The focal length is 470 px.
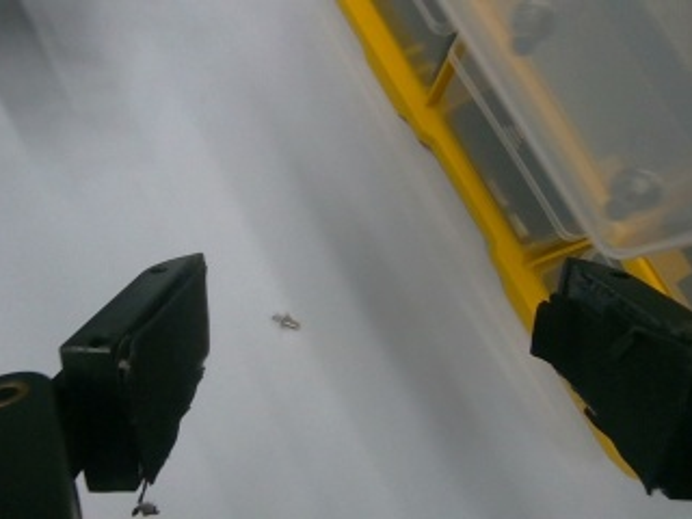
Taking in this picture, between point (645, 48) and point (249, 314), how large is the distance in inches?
9.45

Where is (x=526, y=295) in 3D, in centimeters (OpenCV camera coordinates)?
(11.1, 2.2, 29.2)

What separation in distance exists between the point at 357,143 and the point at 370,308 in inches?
4.50

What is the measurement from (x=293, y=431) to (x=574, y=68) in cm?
24.3

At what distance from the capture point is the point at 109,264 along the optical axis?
0.299 metres

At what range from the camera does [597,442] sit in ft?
0.992

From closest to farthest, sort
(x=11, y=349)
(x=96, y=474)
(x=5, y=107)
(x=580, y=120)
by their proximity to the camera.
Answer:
(x=96, y=474) → (x=580, y=120) → (x=11, y=349) → (x=5, y=107)

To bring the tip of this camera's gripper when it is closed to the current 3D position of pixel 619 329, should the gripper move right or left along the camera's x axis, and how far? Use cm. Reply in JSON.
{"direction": "right", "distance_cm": 4.0}

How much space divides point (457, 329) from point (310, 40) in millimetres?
230

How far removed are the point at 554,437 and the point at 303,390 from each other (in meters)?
0.162

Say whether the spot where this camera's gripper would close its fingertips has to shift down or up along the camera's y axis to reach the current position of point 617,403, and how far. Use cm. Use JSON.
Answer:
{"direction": "down", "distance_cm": 1.7}

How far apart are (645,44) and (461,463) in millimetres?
243

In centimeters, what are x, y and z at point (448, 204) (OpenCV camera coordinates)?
(7.0, -3.8, 32.4)

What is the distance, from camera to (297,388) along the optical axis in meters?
0.295

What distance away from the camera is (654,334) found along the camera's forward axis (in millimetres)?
71

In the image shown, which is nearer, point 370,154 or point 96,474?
point 96,474

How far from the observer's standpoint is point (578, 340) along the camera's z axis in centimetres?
8.9

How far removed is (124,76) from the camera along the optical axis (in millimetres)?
324

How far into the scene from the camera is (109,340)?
6.3 centimetres

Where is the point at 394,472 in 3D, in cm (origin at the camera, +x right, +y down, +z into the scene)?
(3.0, 13.1, 29.0)

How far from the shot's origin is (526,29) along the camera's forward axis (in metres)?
0.202

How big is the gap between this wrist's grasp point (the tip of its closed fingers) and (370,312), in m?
0.197

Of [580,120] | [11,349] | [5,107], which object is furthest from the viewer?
[5,107]

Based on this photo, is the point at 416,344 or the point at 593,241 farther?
the point at 416,344

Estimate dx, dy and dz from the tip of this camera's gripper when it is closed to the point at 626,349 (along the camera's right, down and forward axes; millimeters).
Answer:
(39, 8, -37)

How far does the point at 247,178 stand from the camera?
317 mm
